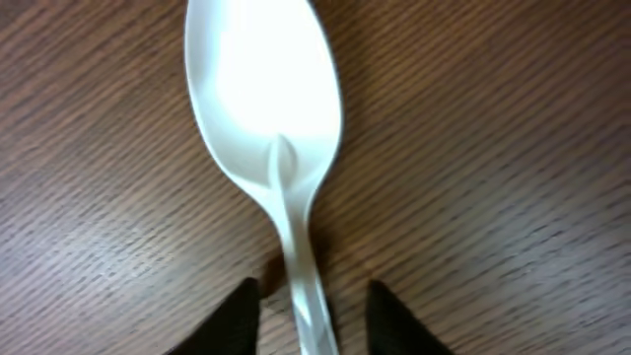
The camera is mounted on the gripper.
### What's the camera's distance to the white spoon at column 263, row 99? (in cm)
8.6 centimetres.

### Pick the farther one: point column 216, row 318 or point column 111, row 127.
Point column 111, row 127.

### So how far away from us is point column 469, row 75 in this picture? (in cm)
8.8 centimetres.

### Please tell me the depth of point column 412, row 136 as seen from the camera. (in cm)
9.1 centimetres.

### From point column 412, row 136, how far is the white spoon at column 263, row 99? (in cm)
4.3 centimetres.

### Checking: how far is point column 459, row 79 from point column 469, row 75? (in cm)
0.3 centimetres.

